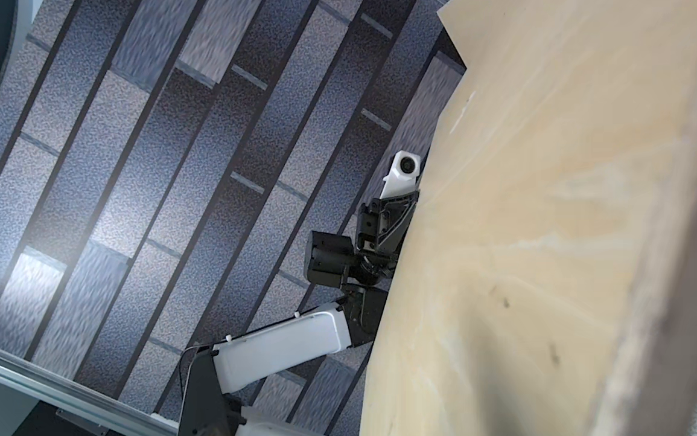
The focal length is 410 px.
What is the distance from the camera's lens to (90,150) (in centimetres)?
72.9

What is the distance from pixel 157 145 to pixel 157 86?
3.91 inches

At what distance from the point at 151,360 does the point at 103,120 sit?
1.436ft

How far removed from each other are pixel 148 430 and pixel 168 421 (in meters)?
0.037

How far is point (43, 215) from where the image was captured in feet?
2.398

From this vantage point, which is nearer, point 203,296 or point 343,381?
point 203,296

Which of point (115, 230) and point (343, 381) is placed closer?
point (115, 230)

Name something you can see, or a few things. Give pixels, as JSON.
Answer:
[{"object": "board", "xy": [547, 229]}]

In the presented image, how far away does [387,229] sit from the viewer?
1.594 ft

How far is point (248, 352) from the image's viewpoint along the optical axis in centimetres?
51.3

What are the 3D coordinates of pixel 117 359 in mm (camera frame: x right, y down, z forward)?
(-455, 259, 795)

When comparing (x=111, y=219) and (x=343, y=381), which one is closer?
(x=111, y=219)

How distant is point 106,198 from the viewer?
0.747 metres

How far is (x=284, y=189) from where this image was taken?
0.809 meters

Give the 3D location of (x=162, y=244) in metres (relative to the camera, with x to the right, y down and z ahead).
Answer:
(-0.358, 0.047, 0.777)

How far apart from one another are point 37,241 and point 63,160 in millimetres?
147

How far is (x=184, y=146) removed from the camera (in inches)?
29.91

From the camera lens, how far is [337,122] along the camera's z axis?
0.813m
